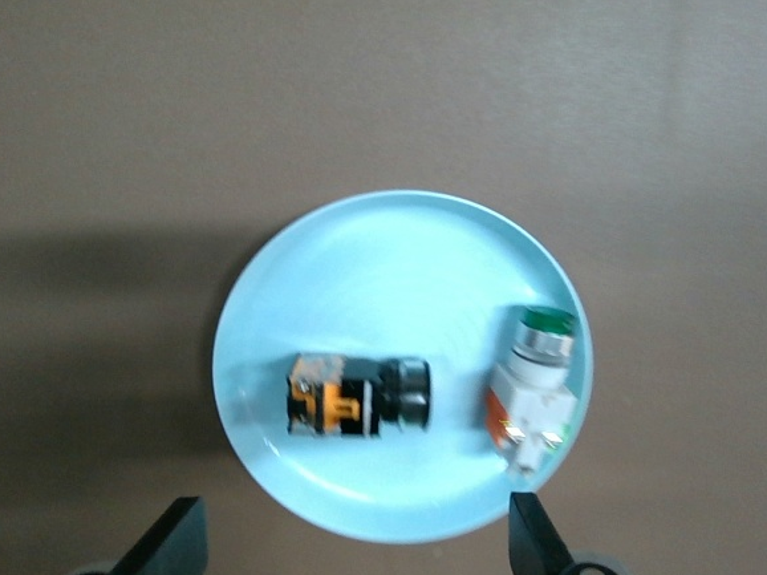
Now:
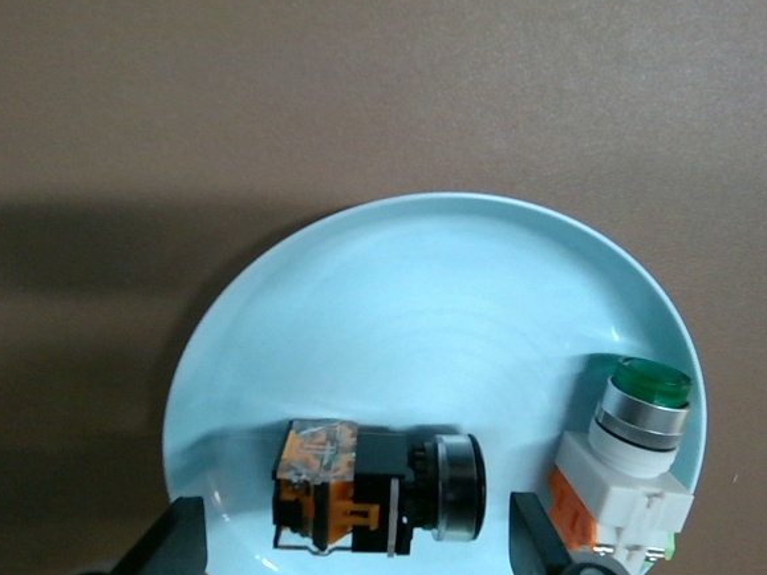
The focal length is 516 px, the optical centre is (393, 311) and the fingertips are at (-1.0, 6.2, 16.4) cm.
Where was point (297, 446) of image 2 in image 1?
[304, 366]
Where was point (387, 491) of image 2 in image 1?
[362, 390]
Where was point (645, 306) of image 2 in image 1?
[545, 270]
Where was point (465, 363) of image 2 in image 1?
[421, 311]
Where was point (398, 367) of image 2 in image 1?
[374, 314]
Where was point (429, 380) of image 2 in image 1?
[396, 324]
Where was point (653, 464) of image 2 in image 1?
[549, 376]
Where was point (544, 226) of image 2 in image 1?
[473, 215]
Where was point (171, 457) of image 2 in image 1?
[218, 378]
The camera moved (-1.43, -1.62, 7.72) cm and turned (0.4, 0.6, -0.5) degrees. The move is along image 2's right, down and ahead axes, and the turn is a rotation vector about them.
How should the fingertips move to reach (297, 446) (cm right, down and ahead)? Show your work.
Same point in image 1: (304, 366)
Lens distortion: small
With the camera's turn undone = (304, 366) rotated by (-0.4, -0.6, 0.5) degrees = (298, 369)
Disparity in y = 369 - 446 = -77 px
Pixels from centre = 369 - 311 = 58 px
Depth = (focal length * move down - pixels from centre * move ahead) / disparity = (516 * (-1.62) - 58 * 7.72) / (-77) = (-835.92 - 447.76) / (-77) = -1283.68 / (-77) = 16.7 cm
Right of the camera = (x - centre x) * depth / focal length = (297 - 393) * 16.7 / 516 = -3.1 cm
Down from the camera = (y - centre y) * depth / focal length = (446 - 311) * 16.7 / 516 = 4.4 cm
Offset = (right, down, depth) - fingertips = (-3.1, 4.4, 16.7) - (-1.0, 6.2, 16.4) = (-2.1, -1.8, 0.3) cm
Between the fingers? no
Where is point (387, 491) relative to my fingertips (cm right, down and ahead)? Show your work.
Same point in image 1: (362, 390)
Lens distortion: small
With the camera's turn undone = (362, 390) rotated by (-0.4, -0.6, 0.5) degrees = (356, 393)
Disparity in y = 393 - 491 = -98 px
Pixels from centre = 393 - 311 = 82 px
Depth = (focal length * move down - pixels from centre * move ahead) / disparity = (516 * (-1.62) - 82 * 7.72) / (-98) = (-835.92 - 633.04) / (-98) = -1468.96 / (-98) = 15.0 cm
Right of the camera = (x - centre x) * depth / focal length = (387 - 393) * 15.0 / 516 = -0.2 cm
Down from the camera = (y - centre y) * depth / focal length = (491 - 311) * 15.0 / 516 = 5.2 cm
Offset = (right, down, depth) - fingertips = (-0.2, 5.2, 15.0) - (-1.0, 6.2, 16.4) = (0.8, -1.0, -1.4) cm
Between the fingers? maybe
